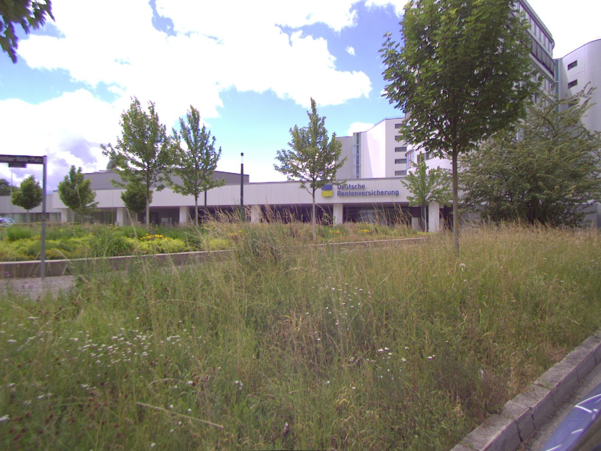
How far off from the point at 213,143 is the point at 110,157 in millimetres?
5285

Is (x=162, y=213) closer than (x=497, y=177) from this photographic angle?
No

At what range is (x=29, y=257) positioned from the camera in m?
9.59

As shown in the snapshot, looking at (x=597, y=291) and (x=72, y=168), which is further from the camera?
(x=72, y=168)

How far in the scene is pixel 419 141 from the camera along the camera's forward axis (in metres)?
9.63

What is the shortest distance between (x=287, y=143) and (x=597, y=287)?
1448cm

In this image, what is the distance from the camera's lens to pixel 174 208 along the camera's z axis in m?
53.9

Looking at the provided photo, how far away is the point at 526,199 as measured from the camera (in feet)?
48.2

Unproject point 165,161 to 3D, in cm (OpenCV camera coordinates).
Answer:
(-612, -279, 1656)

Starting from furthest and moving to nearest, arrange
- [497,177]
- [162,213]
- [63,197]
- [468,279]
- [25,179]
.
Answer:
[162,213], [25,179], [63,197], [497,177], [468,279]

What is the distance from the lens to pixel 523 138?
15.1 meters

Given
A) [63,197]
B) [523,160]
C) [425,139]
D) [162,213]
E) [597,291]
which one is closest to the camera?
[597,291]

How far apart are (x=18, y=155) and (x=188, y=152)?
1010 centimetres

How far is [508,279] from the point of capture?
4.86m

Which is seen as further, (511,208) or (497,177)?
(511,208)

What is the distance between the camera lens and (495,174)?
56.6 ft

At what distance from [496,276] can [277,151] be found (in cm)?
1441

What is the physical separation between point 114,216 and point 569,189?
54.6 m

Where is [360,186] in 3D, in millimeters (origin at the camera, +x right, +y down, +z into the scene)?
(6224, -3960, 39092)

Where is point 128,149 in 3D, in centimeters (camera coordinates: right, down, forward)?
(-755, -321, 1607)

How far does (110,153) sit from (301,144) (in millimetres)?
8889

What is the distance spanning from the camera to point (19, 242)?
10110mm

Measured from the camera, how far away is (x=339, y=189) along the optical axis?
39.7 m
